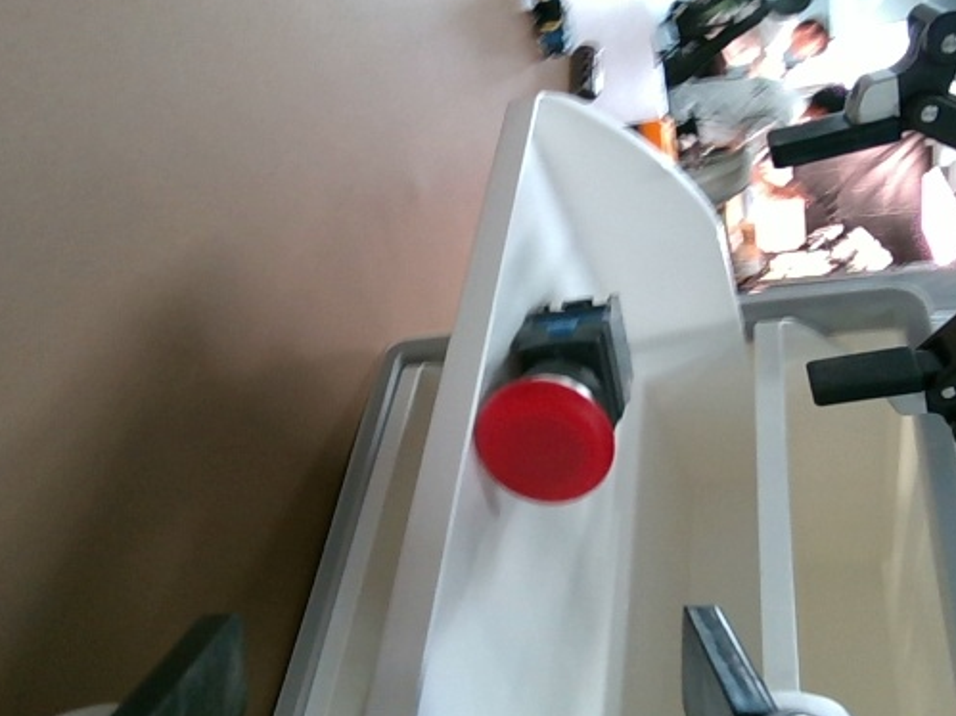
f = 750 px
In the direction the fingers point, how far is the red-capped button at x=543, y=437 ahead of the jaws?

approximately 36 millimetres

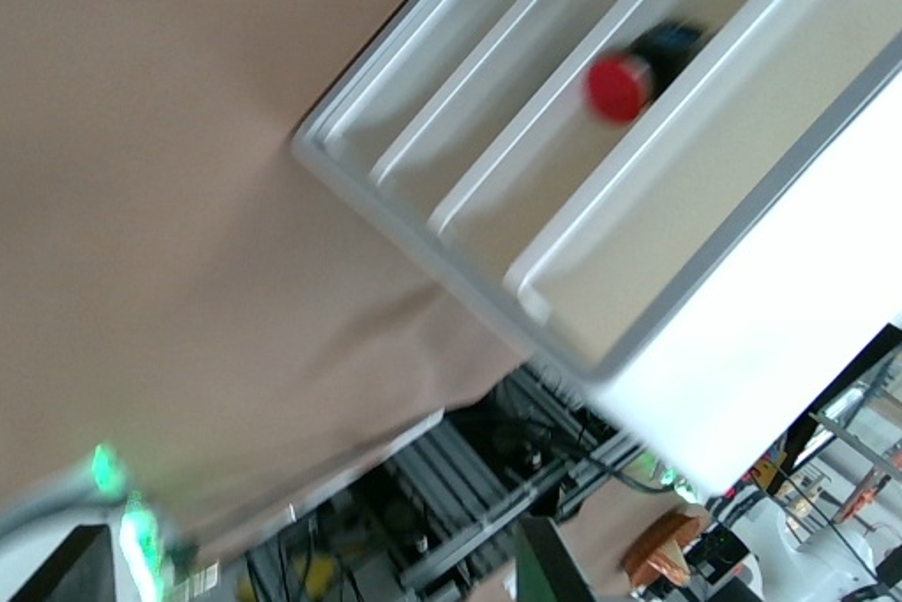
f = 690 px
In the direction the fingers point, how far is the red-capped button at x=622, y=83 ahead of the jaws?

approximately 227 millimetres

